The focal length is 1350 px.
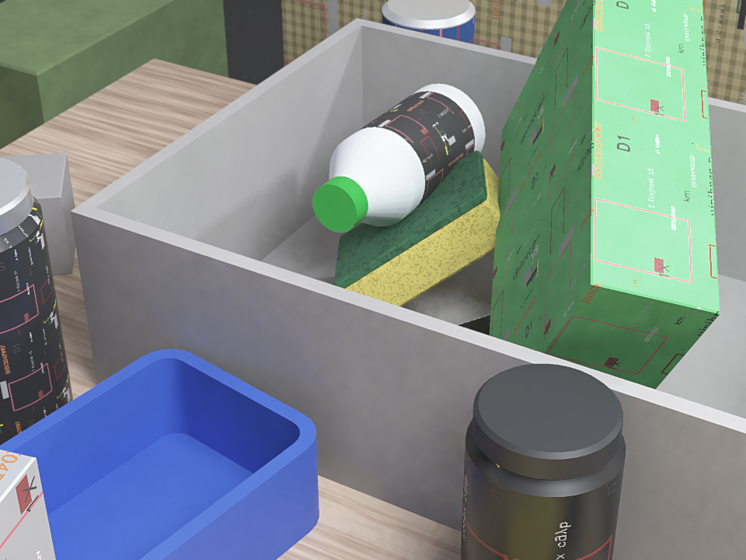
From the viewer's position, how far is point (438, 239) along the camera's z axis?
789 mm

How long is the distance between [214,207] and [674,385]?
0.296 metres

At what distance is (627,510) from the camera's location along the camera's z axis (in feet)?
2.039

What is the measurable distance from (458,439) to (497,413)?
9.4cm

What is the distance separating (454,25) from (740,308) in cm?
27.4

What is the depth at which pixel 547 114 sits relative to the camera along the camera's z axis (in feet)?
2.375

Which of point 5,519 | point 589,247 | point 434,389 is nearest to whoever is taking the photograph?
point 5,519

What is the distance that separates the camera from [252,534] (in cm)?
64.6

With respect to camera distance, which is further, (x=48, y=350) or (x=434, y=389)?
(x=48, y=350)

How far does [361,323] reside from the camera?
65.0cm

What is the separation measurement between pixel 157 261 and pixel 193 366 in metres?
0.059

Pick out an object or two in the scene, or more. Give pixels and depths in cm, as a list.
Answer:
- sponge (424, 238): 78.9 cm
- bottle (399, 159): 78.7 cm

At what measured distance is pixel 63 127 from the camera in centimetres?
106.2

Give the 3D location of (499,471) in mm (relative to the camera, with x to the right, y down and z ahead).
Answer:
(52, 79, 559)

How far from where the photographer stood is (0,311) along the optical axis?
684mm

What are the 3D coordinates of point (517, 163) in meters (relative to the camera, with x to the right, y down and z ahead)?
(0.083, -0.066, 0.767)

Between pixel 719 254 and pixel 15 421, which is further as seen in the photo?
pixel 719 254

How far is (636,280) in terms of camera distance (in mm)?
587
